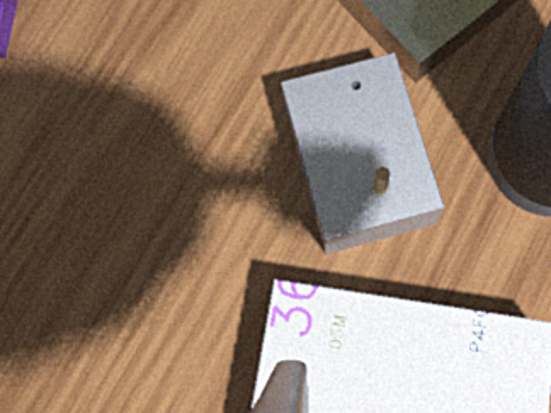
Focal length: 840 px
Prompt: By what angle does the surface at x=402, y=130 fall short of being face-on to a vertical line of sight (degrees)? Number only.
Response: 0

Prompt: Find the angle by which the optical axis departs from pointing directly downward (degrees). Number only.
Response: 15

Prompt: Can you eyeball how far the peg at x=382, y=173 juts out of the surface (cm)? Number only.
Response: 2

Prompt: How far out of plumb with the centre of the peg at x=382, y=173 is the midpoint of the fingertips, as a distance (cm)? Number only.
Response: 9

